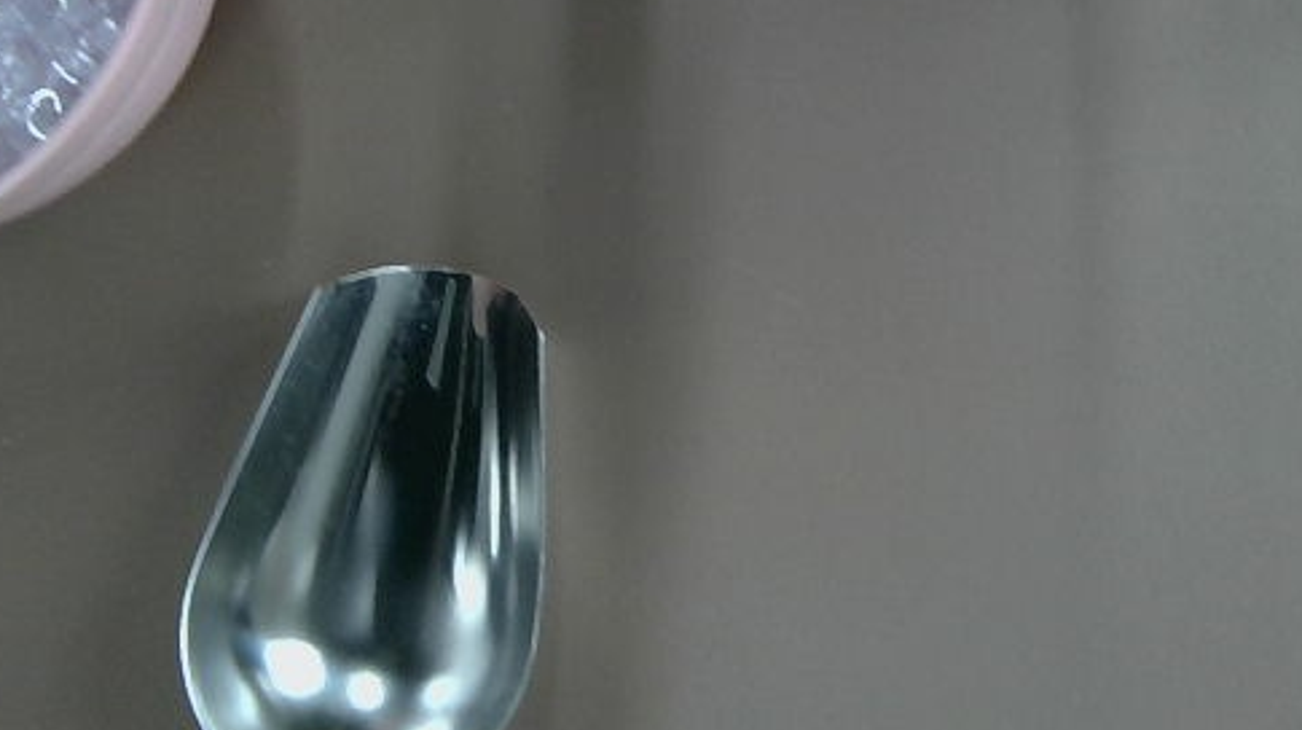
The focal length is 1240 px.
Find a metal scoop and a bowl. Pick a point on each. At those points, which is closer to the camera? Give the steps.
Metal scoop: at (363, 586), depth ≈ 34.7 cm
Bowl: at (148, 60), depth ≈ 31.4 cm
Depths: 31.4 < 34.7
Closer to the camera: bowl
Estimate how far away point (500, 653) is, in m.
0.343
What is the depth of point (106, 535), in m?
0.387
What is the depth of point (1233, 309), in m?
0.365
